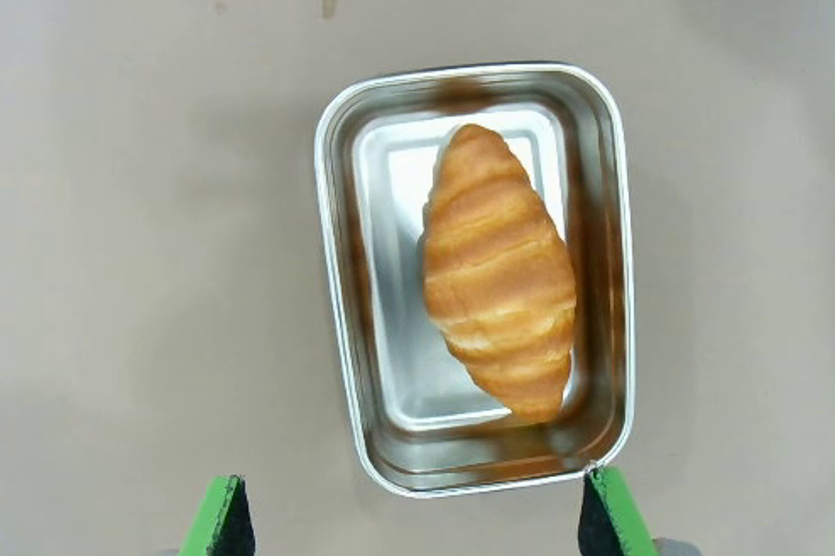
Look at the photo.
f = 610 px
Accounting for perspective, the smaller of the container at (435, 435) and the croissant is the croissant.
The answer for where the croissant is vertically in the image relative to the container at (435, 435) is up.
